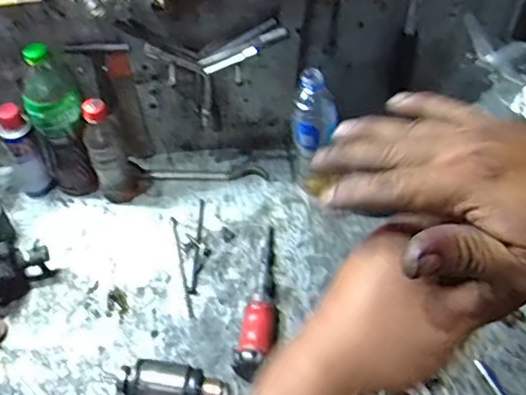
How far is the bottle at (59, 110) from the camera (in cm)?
85.9
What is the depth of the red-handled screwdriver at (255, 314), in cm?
74.8
